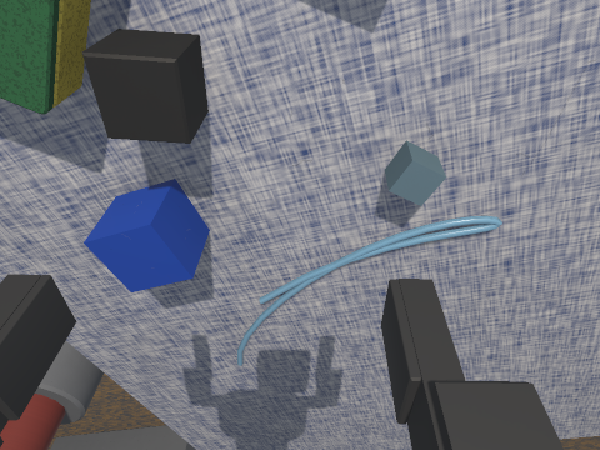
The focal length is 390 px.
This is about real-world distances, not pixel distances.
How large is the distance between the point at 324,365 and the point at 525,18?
0.984ft

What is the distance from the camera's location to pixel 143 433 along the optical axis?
2.176 m

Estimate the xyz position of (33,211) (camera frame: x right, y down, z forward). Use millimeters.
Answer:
(-171, -8, 259)

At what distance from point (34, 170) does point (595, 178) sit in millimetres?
325

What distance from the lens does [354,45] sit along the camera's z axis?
18.2 centimetres

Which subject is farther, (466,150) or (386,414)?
(386,414)

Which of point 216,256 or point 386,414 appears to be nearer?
point 216,256

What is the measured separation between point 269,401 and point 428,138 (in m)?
0.321

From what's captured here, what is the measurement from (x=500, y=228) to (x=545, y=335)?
133 mm

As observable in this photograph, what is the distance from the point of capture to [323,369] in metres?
0.364

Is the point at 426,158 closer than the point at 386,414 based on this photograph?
Yes

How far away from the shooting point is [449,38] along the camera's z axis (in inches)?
6.96

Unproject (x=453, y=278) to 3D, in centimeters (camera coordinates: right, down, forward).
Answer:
(10.9, 3.8, 27.7)

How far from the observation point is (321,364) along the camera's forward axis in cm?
35.8

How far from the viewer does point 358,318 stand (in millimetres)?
312

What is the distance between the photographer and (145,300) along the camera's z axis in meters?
0.312

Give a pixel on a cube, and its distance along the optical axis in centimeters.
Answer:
[149,85], 16.2 centimeters

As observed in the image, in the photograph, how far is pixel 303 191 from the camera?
0.776 feet
